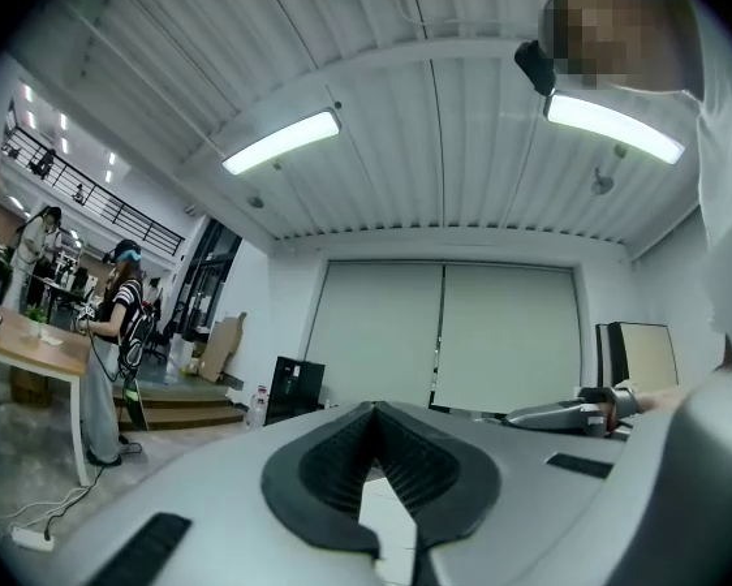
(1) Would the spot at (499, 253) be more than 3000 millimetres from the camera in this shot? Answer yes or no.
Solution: no
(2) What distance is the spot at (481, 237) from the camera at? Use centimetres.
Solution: 224.4 centimetres
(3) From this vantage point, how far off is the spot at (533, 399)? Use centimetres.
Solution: 165.3 centimetres
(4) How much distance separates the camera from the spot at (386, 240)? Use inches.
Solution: 105.5 inches
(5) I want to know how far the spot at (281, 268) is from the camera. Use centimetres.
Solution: 332.6 centimetres
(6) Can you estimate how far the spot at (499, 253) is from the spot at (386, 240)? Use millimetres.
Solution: 1488 millimetres
